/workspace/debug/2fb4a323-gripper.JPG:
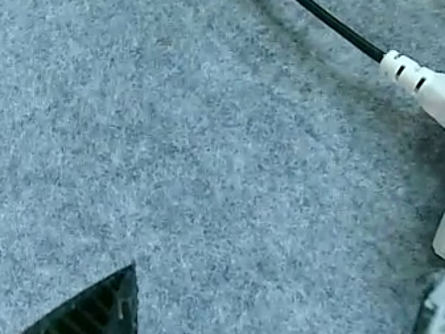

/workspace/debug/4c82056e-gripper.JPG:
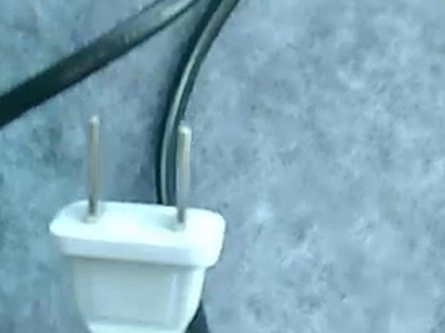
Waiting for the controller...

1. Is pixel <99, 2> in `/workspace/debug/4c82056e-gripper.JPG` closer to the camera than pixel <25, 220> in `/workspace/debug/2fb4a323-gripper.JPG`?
Yes.
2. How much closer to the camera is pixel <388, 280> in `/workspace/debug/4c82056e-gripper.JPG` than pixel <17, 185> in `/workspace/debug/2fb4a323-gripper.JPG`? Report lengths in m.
0.054
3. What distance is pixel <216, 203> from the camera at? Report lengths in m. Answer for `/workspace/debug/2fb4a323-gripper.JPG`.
0.198
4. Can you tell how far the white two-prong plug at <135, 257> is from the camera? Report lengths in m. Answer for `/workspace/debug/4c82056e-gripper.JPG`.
0.098
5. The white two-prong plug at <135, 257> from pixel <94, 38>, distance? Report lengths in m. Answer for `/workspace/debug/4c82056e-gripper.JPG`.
0.057
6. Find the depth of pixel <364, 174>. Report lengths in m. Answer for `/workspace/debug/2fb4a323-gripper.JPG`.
0.196
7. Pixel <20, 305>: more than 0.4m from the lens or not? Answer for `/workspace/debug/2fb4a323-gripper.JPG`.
No.
